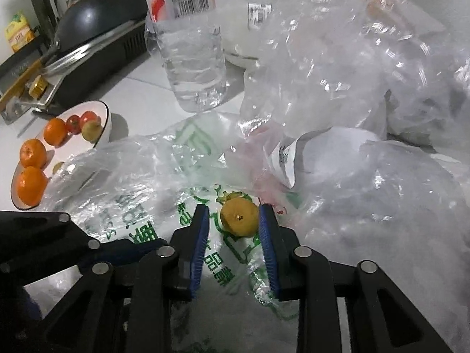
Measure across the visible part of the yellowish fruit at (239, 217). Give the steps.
Actual span ≈ 2.5 cm
Endpoints: (239, 197), (239, 236)
Span in pixels = 236 - 197 = 39 px
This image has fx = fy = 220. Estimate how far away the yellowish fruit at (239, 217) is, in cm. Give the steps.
Depth = focal length * actual span / span in pixels = 220 * 2.5 / 39 = 14.1 cm
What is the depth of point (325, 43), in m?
0.098
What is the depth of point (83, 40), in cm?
32.6
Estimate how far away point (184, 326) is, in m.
0.101
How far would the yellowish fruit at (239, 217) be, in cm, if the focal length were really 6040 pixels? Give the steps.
Depth = focal length * actual span / span in pixels = 6040 * 2.5 / 39 = 387.2 cm
